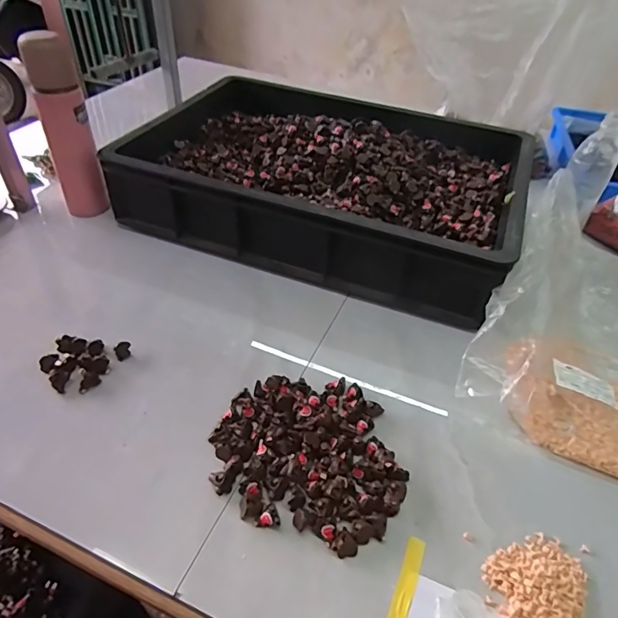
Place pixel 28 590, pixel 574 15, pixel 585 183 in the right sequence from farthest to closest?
1. pixel 574 15
2. pixel 585 183
3. pixel 28 590

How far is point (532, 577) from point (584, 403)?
21.3 centimetres

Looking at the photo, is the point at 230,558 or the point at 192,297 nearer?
the point at 230,558

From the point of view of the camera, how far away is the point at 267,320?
0.64m

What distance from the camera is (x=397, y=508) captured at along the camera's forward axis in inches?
17.64

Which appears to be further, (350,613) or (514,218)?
(514,218)

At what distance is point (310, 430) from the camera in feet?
1.61

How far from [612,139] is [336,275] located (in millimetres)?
422

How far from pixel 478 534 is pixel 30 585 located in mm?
560

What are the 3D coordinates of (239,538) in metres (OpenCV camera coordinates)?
(-0.062, 0.205, 0.429)

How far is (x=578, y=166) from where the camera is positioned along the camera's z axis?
2.276ft

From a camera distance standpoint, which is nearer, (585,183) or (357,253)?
(357,253)

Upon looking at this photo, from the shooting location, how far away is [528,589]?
0.40 meters

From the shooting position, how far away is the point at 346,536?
1.389 ft

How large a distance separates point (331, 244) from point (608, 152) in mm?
411

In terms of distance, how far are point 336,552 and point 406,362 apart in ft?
0.79

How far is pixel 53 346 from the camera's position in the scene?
22.11 inches

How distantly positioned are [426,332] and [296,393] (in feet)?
0.65

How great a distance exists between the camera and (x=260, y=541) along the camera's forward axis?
428 millimetres

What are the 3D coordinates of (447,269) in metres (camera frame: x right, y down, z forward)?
(0.174, -0.049, 0.603)

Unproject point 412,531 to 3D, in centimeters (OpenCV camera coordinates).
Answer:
(9.5, 20.4, 44.1)

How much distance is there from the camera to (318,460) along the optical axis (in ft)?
1.54

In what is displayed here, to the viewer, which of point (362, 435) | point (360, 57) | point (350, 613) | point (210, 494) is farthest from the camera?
point (360, 57)
